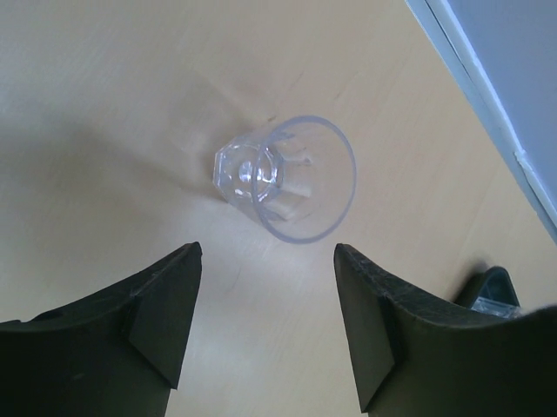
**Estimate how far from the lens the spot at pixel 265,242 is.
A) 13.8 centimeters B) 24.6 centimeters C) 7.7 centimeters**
B) 24.6 centimeters

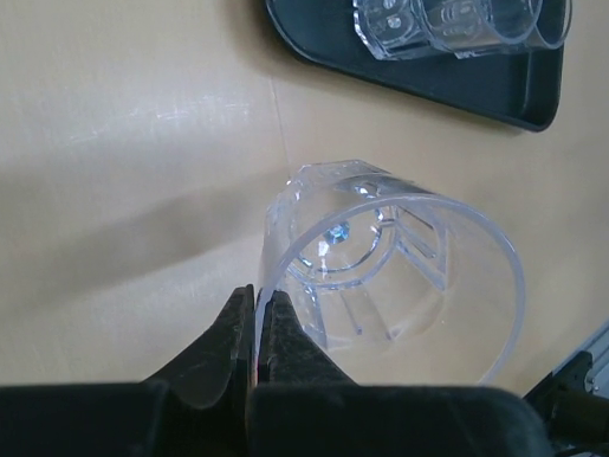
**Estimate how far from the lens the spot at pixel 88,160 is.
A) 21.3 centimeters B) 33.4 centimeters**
A) 21.3 centimeters

